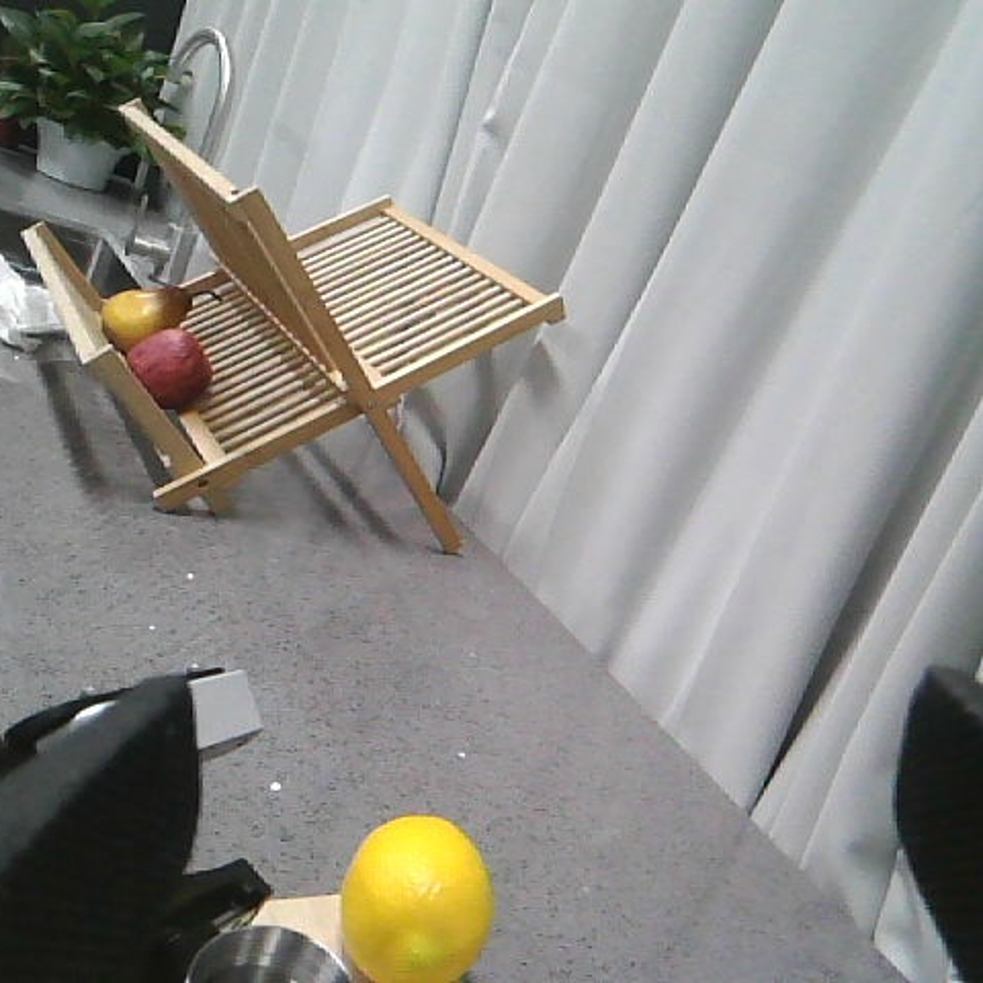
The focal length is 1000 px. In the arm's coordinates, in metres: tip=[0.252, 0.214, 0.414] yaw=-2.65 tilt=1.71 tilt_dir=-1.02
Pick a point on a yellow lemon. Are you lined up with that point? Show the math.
Yellow lemon: pixel (418, 898)
Where the gripper would land if lowered vertically: below the image
Gap right in the image ≈ 0.022 m
Gap up in the image ≈ 0.258 m
Image right, in the arm's axes = (cos(yaw), sin(yaw)) = (cos(-2.65), sin(-2.65)) = (-0.882, -0.472)
Image up, in the arm's axes = (-sin(yaw), cos(yaw)) = (0.472, -0.882)
Move = gap right · image right + gap up · image up = 0.022 · (-0.882, -0.472) + 0.258 · (0.472, -0.882) = (0.102, -0.238) m
New position = tip + move = (0.252, 0.214) + (0.102, -0.238) = (0.354, -0.024) m
Distance to move = √(0.102² + (-0.238)²) = 0.259 m
Lined up (within 0.02 m)? 0.259 ≥ 0.02, so no
